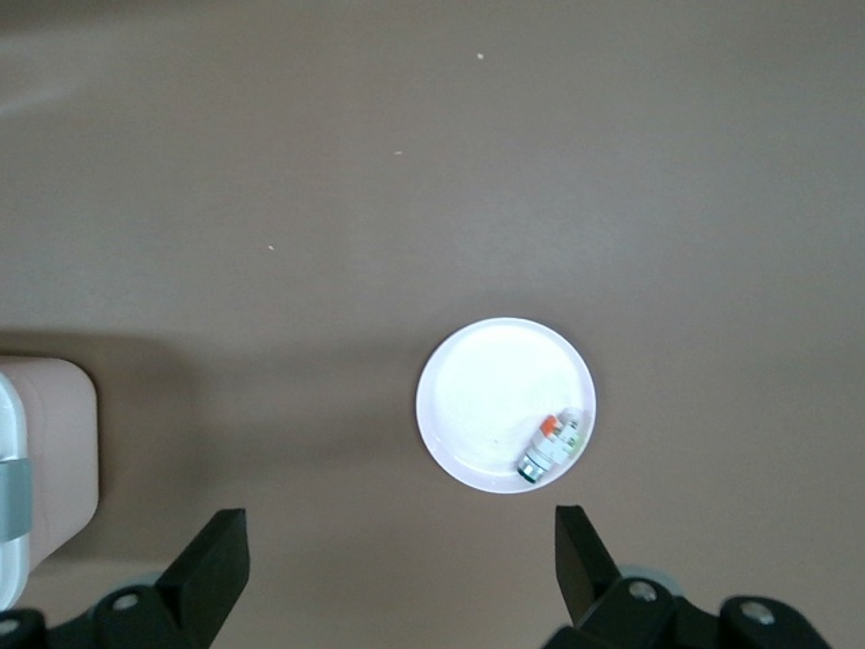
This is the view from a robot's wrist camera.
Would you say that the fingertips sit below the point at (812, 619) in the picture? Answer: No.
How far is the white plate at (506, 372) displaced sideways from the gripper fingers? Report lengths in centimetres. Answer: Estimate: 8.9 centimetres to the right.
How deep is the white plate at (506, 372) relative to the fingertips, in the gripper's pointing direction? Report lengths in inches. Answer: 15.2 inches.
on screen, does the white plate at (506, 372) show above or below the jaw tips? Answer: In the frame, the white plate at (506, 372) is above the jaw tips.
